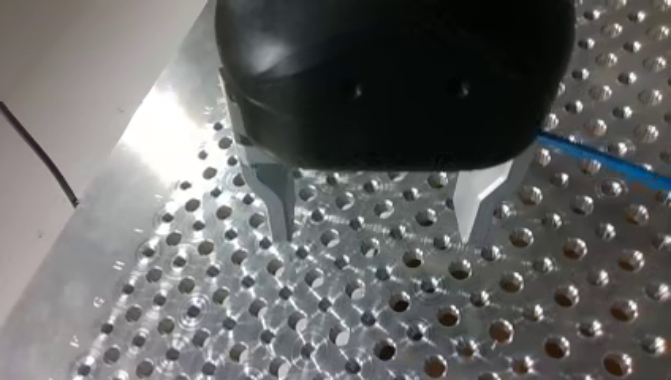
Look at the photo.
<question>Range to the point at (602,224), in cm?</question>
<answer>Its depth is about 19.4cm.</answer>
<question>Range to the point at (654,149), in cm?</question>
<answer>Its depth is about 20.2cm.</answer>
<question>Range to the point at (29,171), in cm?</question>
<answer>Its depth is about 116.6cm.</answer>
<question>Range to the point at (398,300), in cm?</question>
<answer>Its depth is about 20.3cm.</answer>
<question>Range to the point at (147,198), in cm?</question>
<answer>Its depth is about 26.1cm.</answer>
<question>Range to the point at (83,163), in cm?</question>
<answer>Its depth is about 139.6cm.</answer>
